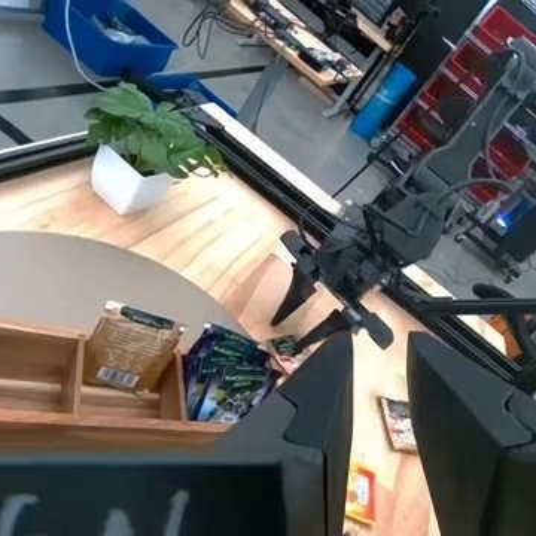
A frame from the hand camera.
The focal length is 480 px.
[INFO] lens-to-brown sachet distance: 38.0cm
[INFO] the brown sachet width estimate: 6.5cm
